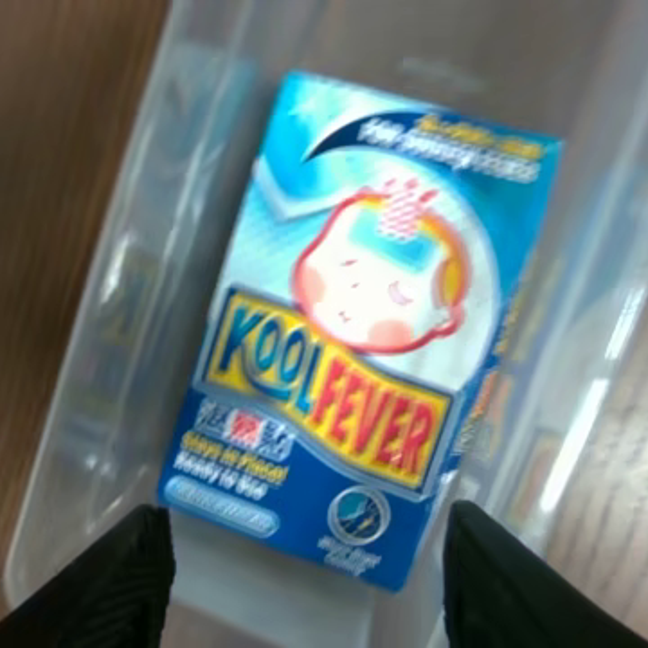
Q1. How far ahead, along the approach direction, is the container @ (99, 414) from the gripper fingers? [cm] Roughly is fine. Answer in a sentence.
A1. The gripper's remaining advance to be level with the container @ (99, 414) is 15 cm.

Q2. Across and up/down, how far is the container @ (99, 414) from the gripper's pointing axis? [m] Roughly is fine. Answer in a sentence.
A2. The alignment correction needed for the container @ (99, 414) in the gripper frame is 0.09 m left and 0.08 m down.

